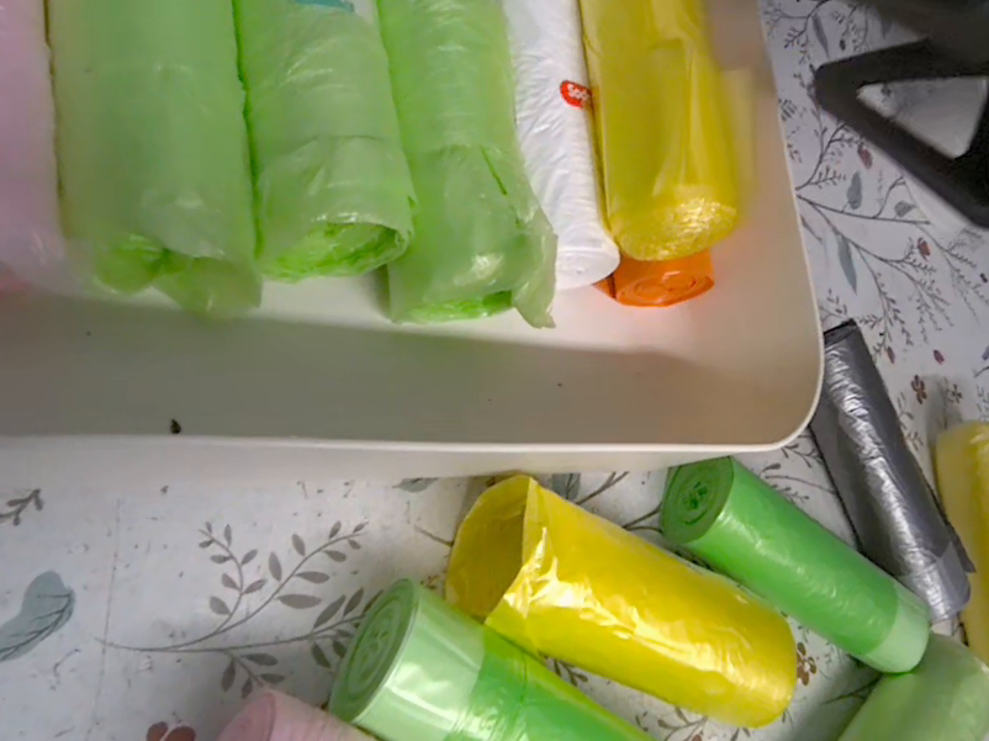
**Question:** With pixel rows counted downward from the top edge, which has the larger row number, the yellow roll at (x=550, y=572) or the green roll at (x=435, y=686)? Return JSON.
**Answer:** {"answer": "the green roll"}

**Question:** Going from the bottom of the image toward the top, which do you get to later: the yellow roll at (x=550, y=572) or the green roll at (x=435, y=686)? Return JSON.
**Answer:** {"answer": "the yellow roll"}

